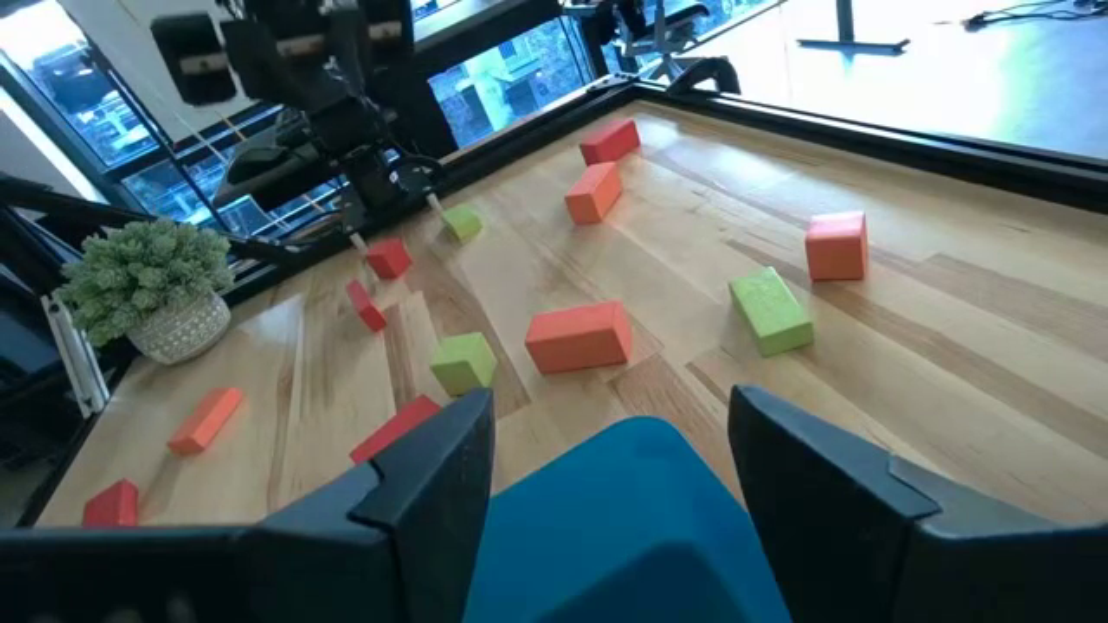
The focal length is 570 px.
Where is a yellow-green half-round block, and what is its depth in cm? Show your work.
Pixel: (767, 303)
Endpoints: (750, 322), (795, 299)
Apparent size = √((795 − 750)² + (322 − 299)²) = 51 px
Real size ≈ 2.9 cm
Depth = focal length × real size ÷ apparent size = 570 × 2.9 ÷ 51 = 32.4 cm
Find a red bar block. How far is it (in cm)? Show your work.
Pixel: (579, 336)
Endpoints: (526, 347), (629, 329)
Apparent size = √((629 − 526)² + (347 − 329)²) = 105 px
Real size ≈ 6.6 cm
Depth = focal length × real size ÷ apparent size = 570 × 6.6 ÷ 105 = 35.8 cm
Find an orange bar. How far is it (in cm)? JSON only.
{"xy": [194, 435], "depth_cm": 44.6}
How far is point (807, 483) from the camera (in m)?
0.078
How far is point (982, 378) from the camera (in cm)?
26.1
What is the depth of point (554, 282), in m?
0.463
